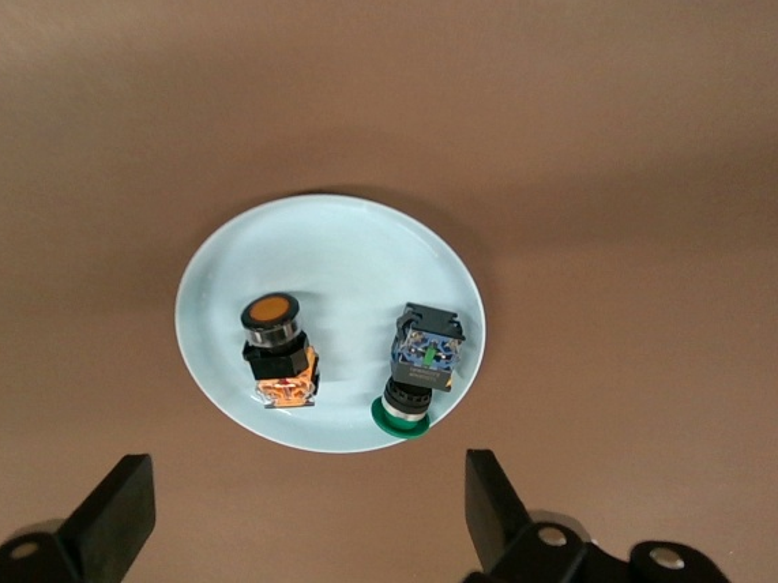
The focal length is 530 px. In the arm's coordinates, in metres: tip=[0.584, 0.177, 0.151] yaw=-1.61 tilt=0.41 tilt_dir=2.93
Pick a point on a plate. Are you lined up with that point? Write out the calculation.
Plate: at (352, 256)
Going straight down, the gripper lands at: (347, 241)
Error right in the picture ≈ 0.003 m
Error up in the picture ≈ -0.010 m
Picture right, in the arm's axes = (cos(yaw), sin(yaw)) = (cos(-1.61), sin(-1.61)) = (-0.039, -0.999)
Picture up, in the arm's axes = (-sin(yaw), cos(yaw)) = (0.999, -0.039)
Move = error right × picture right + error up × picture up = 0.003 × (-0.039, -0.999) + (-0.010) × (0.999, -0.039) = (-0.010, -0.003) m
Goal = tip + move = (0.584, 0.177) + (-0.010, -0.003) = (0.574, 0.174) m
Distance to move = √((-0.010)² + (-0.003)²) = 0.010 m
Lined up (within 0.02 m)? 0.010 < 0.02, so yes
